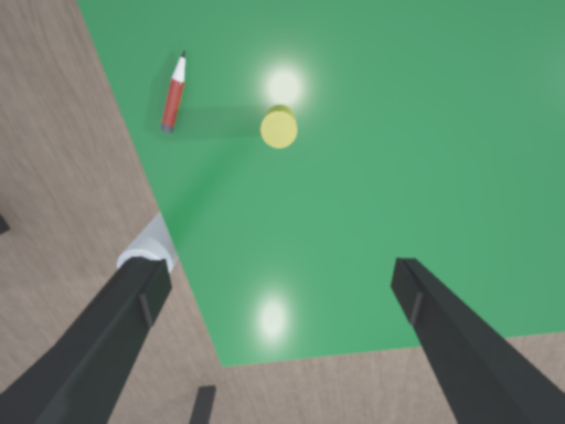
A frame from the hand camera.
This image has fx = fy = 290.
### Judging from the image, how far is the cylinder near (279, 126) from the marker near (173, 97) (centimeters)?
Estimated: 16.3 centimeters.

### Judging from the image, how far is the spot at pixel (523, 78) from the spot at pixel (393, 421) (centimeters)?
Estimated: 241.7 centimeters.

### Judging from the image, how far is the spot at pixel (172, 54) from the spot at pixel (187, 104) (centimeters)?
Estimated: 6.4 centimeters.

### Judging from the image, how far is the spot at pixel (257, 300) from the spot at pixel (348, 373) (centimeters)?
Estimated: 159.1 centimeters.

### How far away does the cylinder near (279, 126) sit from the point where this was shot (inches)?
About 13.5 inches.

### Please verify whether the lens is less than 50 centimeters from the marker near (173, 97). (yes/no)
Yes

